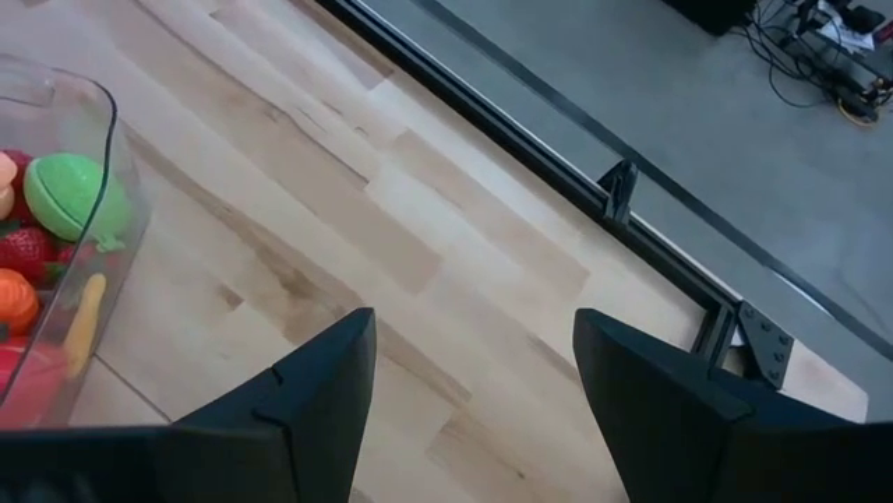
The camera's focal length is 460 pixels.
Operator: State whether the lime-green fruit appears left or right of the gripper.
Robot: left
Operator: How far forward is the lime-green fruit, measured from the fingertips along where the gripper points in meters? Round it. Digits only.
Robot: 0.20
